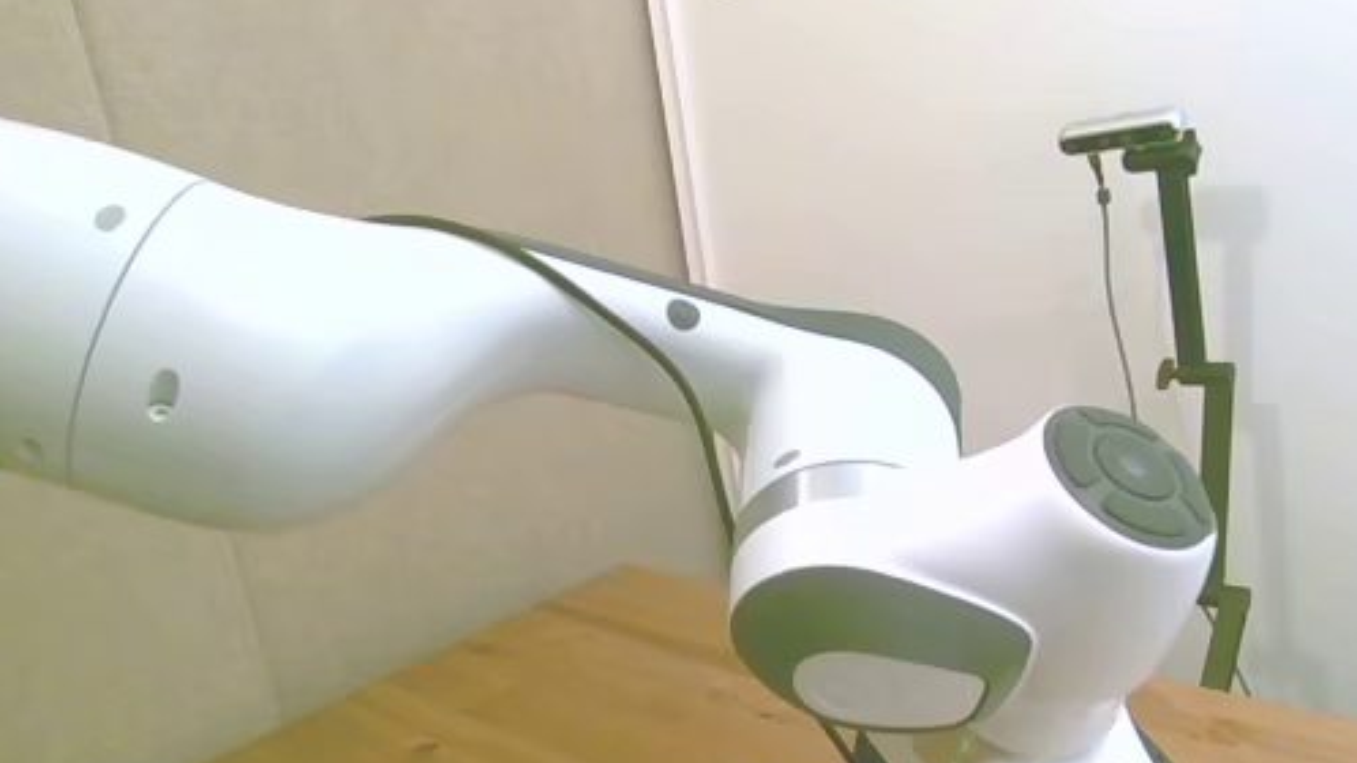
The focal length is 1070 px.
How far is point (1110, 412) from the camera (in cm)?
39.7
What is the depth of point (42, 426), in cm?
31.3
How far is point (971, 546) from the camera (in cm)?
37.3
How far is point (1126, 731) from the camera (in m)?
0.469
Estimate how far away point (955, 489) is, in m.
0.381
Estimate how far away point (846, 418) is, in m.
0.422
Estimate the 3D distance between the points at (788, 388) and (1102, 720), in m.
0.186
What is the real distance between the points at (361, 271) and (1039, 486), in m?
0.236
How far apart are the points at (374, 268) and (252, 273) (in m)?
0.040
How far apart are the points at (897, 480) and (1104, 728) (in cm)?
14.6
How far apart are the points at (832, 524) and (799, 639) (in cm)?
4.2
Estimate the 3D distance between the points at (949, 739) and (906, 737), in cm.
8.6
